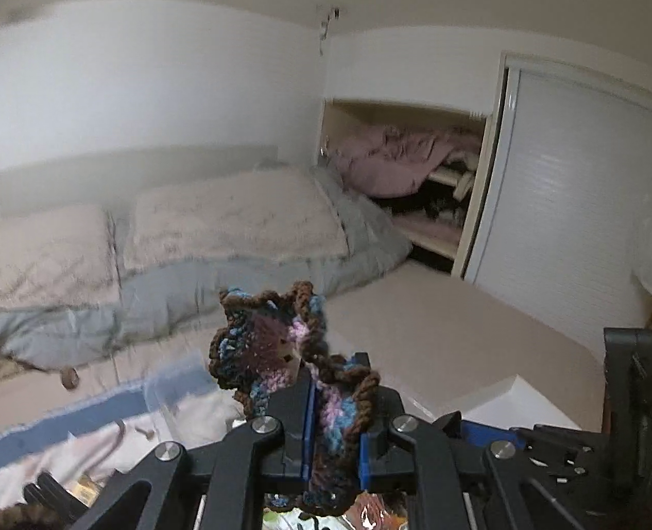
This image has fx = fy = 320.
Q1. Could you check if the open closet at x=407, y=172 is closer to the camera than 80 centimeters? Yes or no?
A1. No.

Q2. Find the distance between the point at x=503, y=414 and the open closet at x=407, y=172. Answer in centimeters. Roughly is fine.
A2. 91 centimeters

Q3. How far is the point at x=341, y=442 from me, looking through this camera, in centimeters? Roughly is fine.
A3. It's about 8 centimeters away.

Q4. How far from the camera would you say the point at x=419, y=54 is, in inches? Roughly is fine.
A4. It's about 39 inches away.

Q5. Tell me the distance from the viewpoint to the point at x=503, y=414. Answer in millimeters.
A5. That's 549 millimeters.

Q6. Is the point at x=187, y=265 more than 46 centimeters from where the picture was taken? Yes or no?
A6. Yes.

